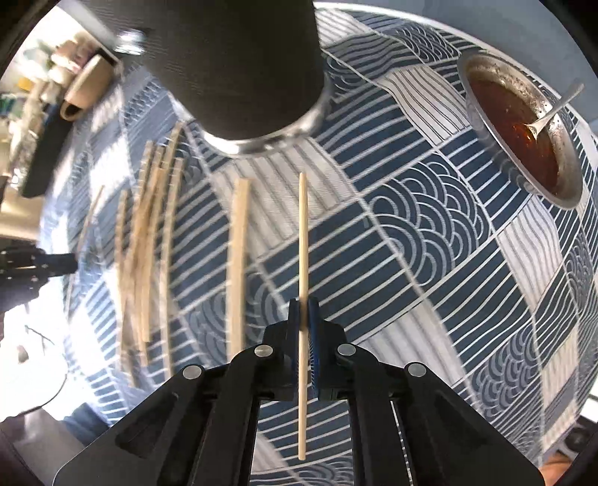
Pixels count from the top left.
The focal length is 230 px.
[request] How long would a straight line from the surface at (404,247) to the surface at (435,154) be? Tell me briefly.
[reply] Approximately 7.1 centimetres.
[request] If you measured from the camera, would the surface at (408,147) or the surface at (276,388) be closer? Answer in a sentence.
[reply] The surface at (276,388) is nearer.
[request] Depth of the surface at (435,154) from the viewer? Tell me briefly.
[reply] 13.0 centimetres from the camera.
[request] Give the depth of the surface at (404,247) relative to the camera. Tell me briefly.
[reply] Maybe 12.9 centimetres.
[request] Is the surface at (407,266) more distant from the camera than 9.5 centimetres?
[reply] yes
